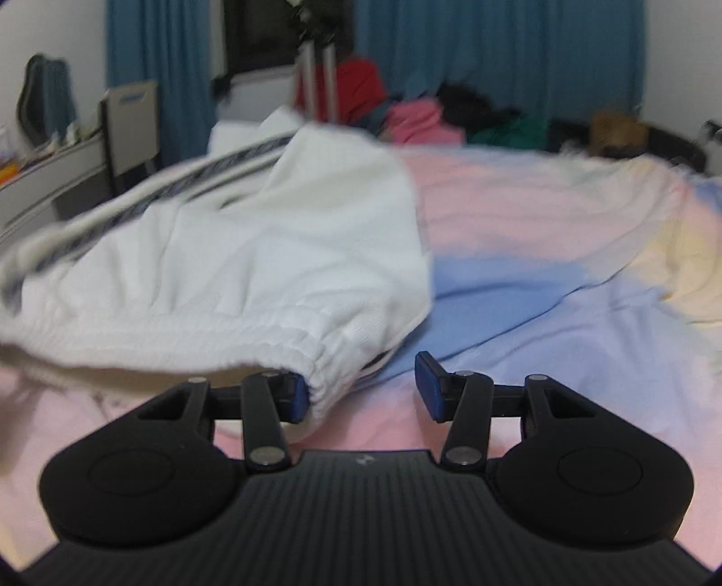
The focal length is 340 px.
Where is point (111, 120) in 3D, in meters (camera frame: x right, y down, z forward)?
(-1.042, -0.659, 0.937)

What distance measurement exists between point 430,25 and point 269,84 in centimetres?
95.7

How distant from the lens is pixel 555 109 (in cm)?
150.8

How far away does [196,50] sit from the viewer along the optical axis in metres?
1.372

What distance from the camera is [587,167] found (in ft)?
1.784

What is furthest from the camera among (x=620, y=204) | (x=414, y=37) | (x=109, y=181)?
(x=414, y=37)

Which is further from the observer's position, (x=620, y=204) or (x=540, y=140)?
(x=540, y=140)

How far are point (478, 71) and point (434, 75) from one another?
9.65 inches

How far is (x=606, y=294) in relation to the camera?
10.63 inches

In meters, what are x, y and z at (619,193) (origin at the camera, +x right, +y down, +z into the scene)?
(0.447, -0.158, 0.458)

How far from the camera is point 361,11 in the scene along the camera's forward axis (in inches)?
53.05

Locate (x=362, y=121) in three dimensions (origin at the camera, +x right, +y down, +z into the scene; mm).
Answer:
(-26, -736, 1404)

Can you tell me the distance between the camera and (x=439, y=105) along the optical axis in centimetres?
138.3

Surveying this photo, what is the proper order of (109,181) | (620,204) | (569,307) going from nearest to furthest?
(569,307) → (620,204) → (109,181)

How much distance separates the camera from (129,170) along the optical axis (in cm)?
115.6

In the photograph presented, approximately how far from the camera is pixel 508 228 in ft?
1.220

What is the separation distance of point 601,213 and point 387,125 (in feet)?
3.868

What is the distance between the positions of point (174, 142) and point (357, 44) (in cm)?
119.5

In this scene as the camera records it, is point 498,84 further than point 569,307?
Yes

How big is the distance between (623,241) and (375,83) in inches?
48.24

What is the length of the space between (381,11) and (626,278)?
1793mm

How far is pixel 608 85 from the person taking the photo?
4.446 ft
